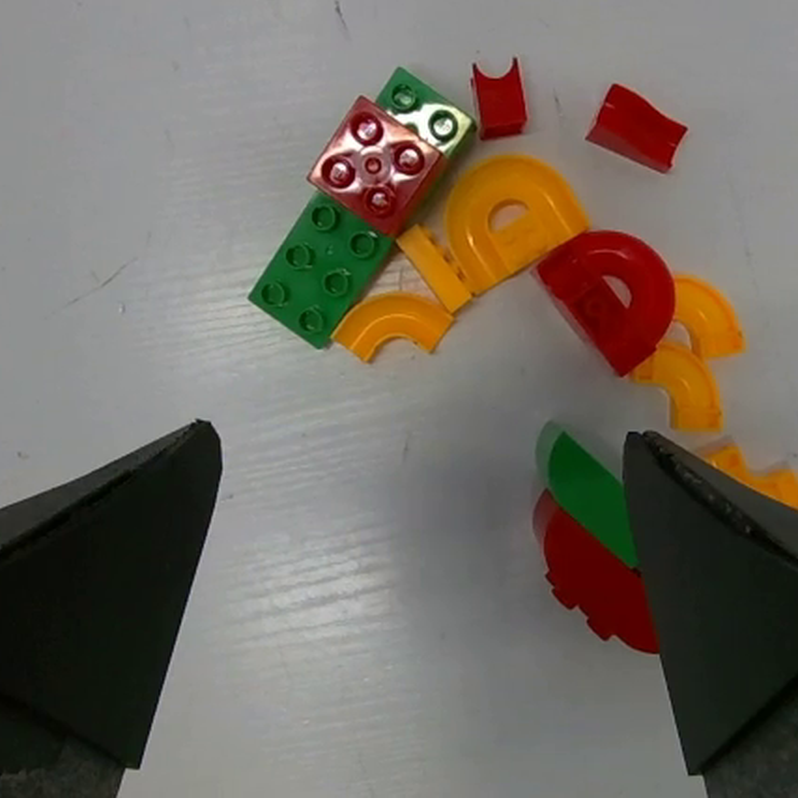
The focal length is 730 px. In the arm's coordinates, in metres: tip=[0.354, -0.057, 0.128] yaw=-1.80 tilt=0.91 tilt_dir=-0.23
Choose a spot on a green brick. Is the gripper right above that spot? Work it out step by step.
Green brick: at (331, 255)
Going straight down, the gripper lands at: (434, 412)
Offset right in the image ≈ -0.035 m
Offset up in the image ≈ 0.054 m
Image right, in the arm's axes = (cos(yaw), sin(yaw)) = (cos(-1.80), sin(-1.80)) = (-0.227, -0.974)
Image up, in the arm's axes = (-sin(yaw), cos(yaw)) = (0.974, -0.227)
Move = offset right × image right + offset up × image up = -0.035 × (-0.227, -0.974) + 0.054 × (0.974, -0.227) = (0.061, 0.022) m
Target = tip + move = (0.354, -0.057) + (0.061, 0.022) = (0.415, -0.035) m
Length of the move = √(0.061² + 0.022²) = 0.065 m
Lined up (within 0.02 m)? 0.065 ≥ 0.02, so no
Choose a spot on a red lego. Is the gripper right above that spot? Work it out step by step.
Red lego: at (372, 167)
Going straight down, the gripper lands at: (434, 412)
Offset right in the image ≈ -0.018 m
Offset up in the image ≈ 0.079 m
Image right, in the arm's axes = (cos(yaw), sin(yaw)) = (cos(-1.80), sin(-1.80)) = (-0.227, -0.974)
Image up, in the arm's axes = (-sin(yaw), cos(yaw)) = (0.974, -0.227)
Move = offset right × image right + offset up × image up = -0.018 × (-0.227, -0.974) + 0.079 × (0.974, -0.227) = (0.081, 0.000) m
Target = tip + move = (0.354, -0.057) + (0.081, 0.000) = (0.435, -0.057) m
Length of the move = √(0.081² + 0.000²) = 0.081 m
Lined up (within 0.02 m)? 0.081 ≥ 0.02, so no
